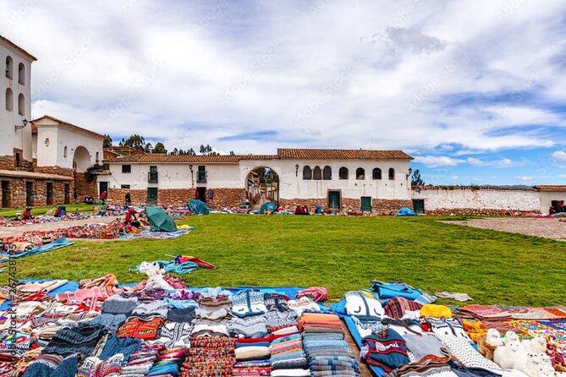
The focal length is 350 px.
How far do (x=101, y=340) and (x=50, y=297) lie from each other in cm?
219

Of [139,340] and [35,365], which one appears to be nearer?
[35,365]

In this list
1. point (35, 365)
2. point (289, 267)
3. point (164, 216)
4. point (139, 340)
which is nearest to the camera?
point (35, 365)

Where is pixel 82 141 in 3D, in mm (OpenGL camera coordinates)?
(-20424, 4783, -35312)

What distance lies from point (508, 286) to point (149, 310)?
19.9 ft

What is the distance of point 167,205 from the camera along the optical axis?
29688 millimetres

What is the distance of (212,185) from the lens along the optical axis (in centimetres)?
3130

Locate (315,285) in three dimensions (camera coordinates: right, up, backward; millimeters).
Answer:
(596, -1750, -6262)

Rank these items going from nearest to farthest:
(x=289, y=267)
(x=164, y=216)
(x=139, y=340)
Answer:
1. (x=139, y=340)
2. (x=289, y=267)
3. (x=164, y=216)

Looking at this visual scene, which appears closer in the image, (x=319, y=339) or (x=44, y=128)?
(x=319, y=339)

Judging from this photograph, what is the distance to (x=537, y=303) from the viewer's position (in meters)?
5.38

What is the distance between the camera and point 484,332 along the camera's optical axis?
13.3 ft

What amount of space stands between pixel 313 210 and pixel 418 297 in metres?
24.0

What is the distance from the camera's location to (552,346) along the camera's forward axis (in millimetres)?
3723

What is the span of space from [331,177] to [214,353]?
2784 cm

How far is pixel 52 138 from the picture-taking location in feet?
103

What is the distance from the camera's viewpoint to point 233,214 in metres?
25.2

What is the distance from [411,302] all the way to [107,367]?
3853mm

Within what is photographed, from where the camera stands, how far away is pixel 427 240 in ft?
41.1

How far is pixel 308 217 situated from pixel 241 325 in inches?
744

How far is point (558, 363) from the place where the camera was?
3.44 m

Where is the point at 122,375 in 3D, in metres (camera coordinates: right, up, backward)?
(-1.41, -1.65, -3.05)

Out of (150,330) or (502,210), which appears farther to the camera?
(502,210)
